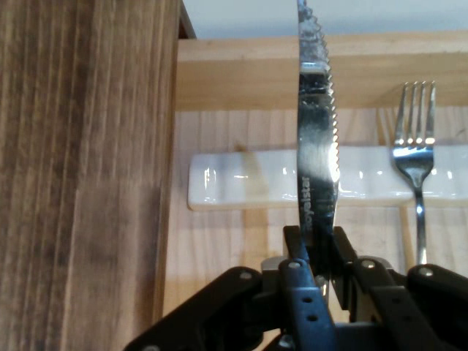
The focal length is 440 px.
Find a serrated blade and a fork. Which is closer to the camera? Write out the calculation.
Serrated blade: at (317, 139), depth ≈ 17.0 cm
Fork: at (413, 149), depth ≈ 31.7 cm
Comparison: 17.0 < 31.7
Closer to the camera: serrated blade
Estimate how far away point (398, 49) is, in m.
0.277
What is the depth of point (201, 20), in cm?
40.7
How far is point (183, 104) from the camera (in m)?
0.356
